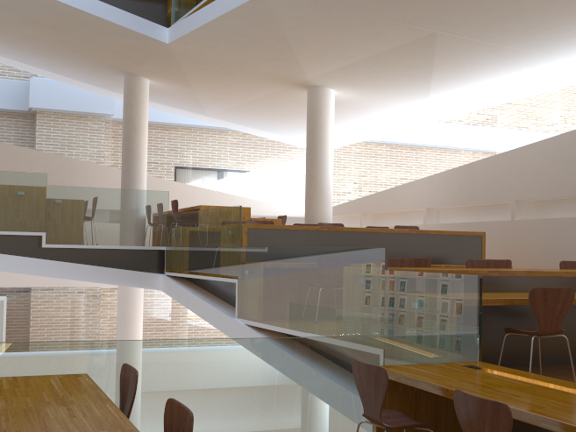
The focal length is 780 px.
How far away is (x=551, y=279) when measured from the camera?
6493 mm

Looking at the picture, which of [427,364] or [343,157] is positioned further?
[343,157]

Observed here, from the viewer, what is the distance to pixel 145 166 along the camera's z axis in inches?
525

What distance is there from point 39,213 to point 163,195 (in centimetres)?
164

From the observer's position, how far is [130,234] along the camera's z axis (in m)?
10.5

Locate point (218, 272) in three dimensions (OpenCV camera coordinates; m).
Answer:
(-0.79, 0.65, 8.93)

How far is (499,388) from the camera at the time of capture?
3.87 meters

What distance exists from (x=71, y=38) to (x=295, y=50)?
153 inches

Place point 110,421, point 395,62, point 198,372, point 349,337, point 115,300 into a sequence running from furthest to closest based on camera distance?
point 115,300 → point 395,62 → point 349,337 → point 198,372 → point 110,421

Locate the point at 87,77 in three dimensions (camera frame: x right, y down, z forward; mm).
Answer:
(-3701, -2554, 14450)

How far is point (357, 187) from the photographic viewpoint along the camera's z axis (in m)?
14.9

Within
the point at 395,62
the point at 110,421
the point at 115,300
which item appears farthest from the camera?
the point at 115,300

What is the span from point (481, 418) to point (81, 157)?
12.9 m

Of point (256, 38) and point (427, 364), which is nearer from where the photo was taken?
point (427, 364)

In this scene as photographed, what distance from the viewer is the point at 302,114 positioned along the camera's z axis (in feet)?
46.1

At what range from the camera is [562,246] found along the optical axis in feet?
31.0

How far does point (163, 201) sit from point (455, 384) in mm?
7301

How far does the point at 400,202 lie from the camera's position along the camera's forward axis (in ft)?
43.0

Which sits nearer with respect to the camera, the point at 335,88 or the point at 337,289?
the point at 337,289

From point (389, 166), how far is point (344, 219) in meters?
2.14

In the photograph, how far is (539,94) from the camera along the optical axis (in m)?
10.1

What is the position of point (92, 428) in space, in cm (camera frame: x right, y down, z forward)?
(-72, 78, 287)

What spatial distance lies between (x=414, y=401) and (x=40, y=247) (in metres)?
7.05
